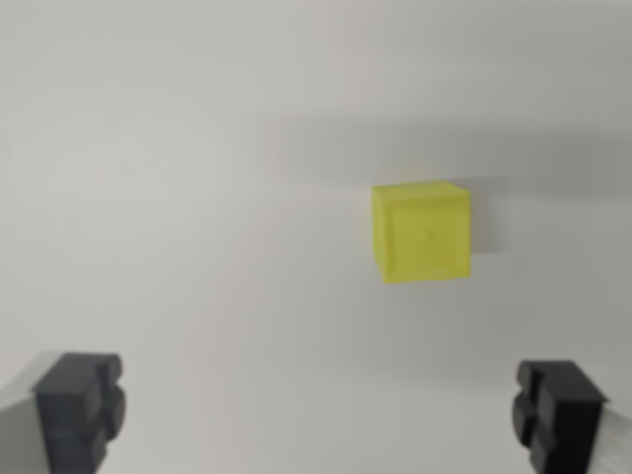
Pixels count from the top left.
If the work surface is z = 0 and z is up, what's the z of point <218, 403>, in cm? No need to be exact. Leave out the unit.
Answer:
0
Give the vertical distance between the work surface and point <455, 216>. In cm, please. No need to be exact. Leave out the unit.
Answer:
5
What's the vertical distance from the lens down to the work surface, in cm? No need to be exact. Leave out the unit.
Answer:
35
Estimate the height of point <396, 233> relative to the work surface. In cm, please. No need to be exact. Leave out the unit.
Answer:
5
